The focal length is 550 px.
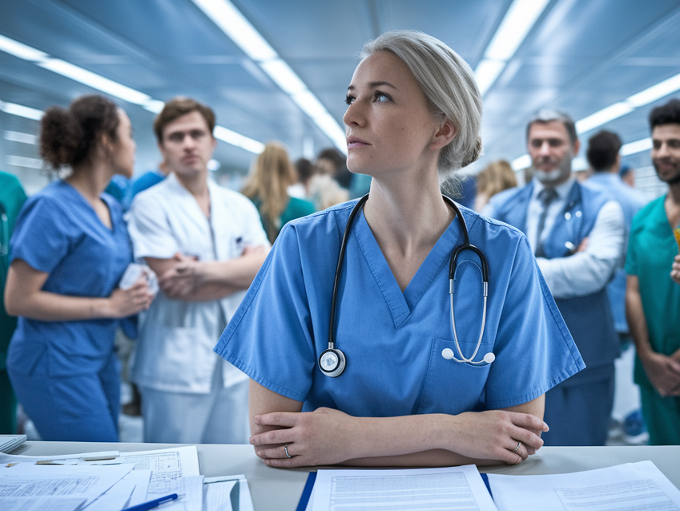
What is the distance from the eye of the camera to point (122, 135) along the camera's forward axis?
2.06 meters

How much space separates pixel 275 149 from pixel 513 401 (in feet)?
7.45

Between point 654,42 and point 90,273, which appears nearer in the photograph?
point 90,273

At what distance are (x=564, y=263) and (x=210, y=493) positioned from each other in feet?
5.02

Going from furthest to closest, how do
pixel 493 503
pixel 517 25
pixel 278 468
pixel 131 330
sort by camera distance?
pixel 517 25
pixel 131 330
pixel 278 468
pixel 493 503

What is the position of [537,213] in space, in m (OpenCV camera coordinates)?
(0.86, -0.18, 2.30)

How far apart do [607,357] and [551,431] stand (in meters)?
0.37

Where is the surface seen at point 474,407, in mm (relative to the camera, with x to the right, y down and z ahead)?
(277, 311, 1100)

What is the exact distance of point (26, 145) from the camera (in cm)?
819

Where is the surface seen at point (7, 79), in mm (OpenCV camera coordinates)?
(-3526, -1881, 6189)

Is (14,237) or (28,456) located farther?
(14,237)

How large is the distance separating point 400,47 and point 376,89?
10 centimetres

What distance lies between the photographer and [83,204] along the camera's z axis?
77.3 inches

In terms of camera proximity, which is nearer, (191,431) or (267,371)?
(267,371)

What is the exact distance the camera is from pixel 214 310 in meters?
2.10

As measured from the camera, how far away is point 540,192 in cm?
233

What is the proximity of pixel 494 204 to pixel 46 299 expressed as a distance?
182cm

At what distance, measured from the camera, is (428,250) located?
3.89 feet

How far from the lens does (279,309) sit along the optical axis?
110cm

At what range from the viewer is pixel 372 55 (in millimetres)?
1177

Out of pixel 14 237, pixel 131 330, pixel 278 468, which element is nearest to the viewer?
pixel 278 468

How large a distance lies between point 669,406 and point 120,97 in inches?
259

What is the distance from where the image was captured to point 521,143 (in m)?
10.1
